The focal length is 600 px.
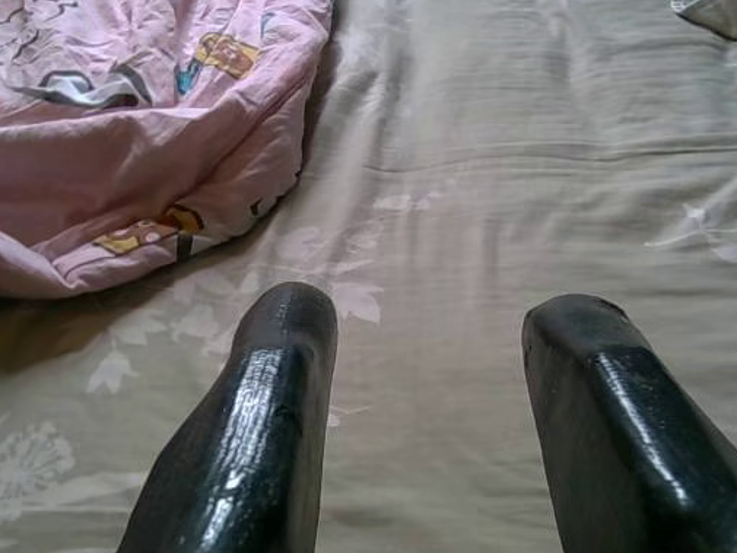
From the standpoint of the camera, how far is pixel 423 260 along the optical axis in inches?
16.24

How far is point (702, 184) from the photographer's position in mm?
426

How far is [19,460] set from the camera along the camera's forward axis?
345 mm

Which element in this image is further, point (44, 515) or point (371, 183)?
point (371, 183)

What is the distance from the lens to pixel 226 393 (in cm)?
6.7

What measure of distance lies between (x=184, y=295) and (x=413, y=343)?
0.17 meters

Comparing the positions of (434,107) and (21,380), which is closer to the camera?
(21,380)

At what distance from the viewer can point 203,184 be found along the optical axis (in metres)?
0.44

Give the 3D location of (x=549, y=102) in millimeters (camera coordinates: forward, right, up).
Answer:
(512, 158, 153)

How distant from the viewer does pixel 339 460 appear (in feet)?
1.06

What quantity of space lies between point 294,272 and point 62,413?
17.1 centimetres

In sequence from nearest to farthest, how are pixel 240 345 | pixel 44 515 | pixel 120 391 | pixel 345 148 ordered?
1. pixel 240 345
2. pixel 44 515
3. pixel 120 391
4. pixel 345 148

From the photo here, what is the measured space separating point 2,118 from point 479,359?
40.3cm

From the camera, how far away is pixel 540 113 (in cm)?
50.5

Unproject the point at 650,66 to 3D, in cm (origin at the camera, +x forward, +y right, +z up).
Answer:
(52.8, 25.7, 19.2)

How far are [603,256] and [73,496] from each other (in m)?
0.36

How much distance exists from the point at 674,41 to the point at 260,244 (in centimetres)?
43.4

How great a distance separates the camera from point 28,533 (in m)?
0.32

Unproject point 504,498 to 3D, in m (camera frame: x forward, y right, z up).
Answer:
(0.299, 0.070, -0.115)

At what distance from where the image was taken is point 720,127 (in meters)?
0.47

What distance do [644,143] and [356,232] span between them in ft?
0.80

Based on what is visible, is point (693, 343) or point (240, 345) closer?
point (240, 345)

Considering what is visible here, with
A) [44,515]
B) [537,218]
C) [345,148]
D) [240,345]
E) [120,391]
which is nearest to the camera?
[240,345]
